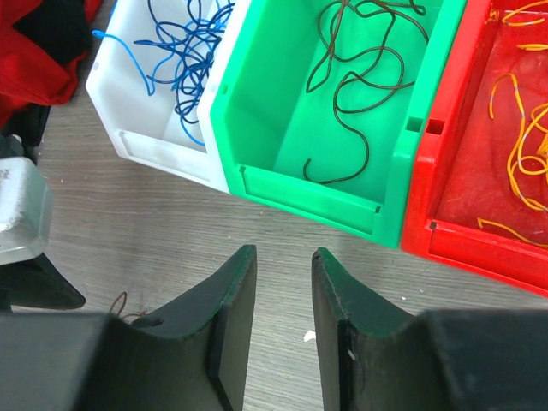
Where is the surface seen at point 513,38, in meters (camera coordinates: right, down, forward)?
(0.149, -0.104, 0.223)

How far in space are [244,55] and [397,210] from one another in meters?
0.126

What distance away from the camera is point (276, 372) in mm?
258

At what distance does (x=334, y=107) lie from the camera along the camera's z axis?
10.57 inches

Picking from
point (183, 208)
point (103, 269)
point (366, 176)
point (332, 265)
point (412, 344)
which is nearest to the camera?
point (412, 344)

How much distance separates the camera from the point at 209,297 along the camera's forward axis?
0.300 feet

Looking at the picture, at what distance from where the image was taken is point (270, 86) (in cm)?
24.9

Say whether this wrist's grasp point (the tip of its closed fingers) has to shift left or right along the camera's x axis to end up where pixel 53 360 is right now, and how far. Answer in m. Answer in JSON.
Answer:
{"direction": "left", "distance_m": 0.022}

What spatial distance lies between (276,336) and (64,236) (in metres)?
0.249

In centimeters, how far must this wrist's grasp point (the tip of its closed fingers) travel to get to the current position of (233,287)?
5.2

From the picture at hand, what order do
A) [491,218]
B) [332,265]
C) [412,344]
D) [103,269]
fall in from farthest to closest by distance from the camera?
[103,269], [491,218], [332,265], [412,344]

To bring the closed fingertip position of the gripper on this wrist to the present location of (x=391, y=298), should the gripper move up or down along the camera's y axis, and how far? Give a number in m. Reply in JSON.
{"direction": "down", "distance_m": 0.040}

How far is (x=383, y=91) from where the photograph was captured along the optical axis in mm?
258

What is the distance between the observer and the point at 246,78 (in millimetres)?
226

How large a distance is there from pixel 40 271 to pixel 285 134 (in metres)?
0.194

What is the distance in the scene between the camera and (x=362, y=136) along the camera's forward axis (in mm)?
257

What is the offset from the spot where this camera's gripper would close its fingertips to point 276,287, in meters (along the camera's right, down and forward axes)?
(-0.001, 0.040, 0.120)

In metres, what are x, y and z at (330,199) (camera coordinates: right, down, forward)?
(0.034, -0.004, 0.217)

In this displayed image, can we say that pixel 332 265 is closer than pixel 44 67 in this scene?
Yes

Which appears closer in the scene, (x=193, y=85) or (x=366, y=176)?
(x=366, y=176)

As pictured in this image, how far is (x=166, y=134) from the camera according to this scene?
33.8 cm

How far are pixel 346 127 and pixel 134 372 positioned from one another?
9.58 inches

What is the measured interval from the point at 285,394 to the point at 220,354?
0.210 metres

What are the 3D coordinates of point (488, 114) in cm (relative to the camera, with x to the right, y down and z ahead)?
(13.3, -5.7, 22.3)

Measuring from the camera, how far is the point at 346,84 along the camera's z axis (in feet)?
0.889

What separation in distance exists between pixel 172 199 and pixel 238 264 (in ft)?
0.723
